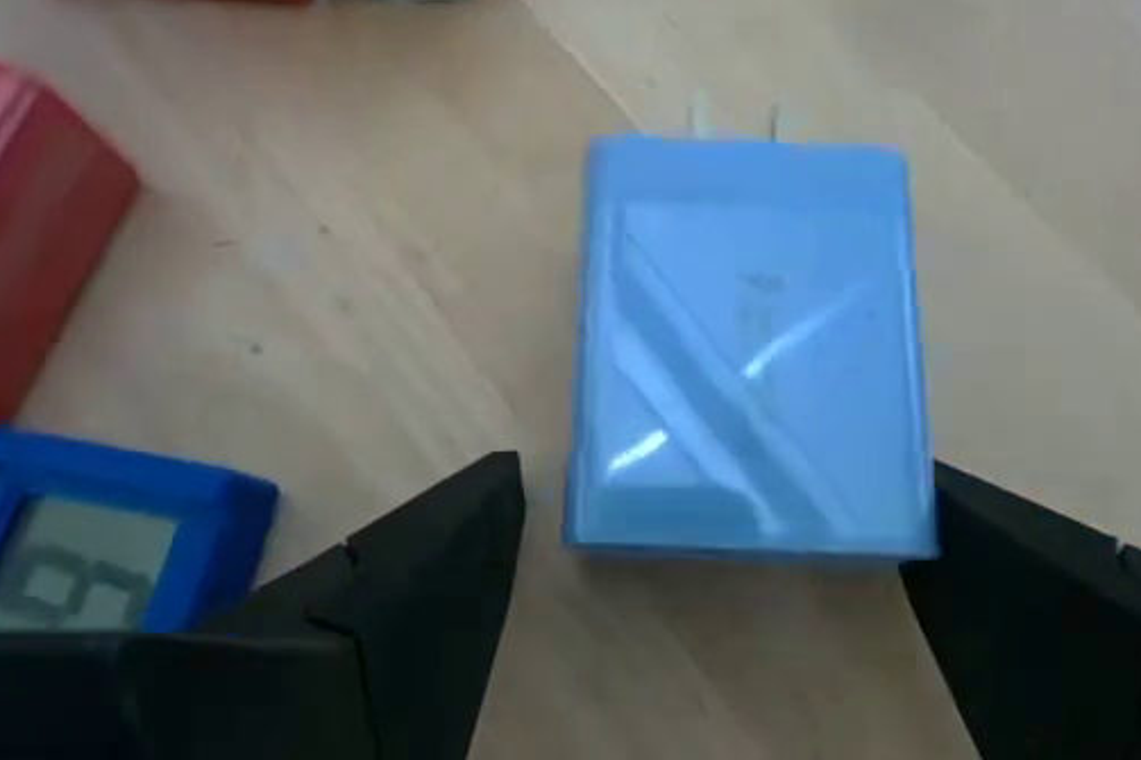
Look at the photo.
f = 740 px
<question>Before I do anything, I need to know how wide the light blue block is.</question>
<answer>41 mm</answer>
<question>Checking: how far is the light blue block from my camera right now?</question>
<answer>86 mm</answer>
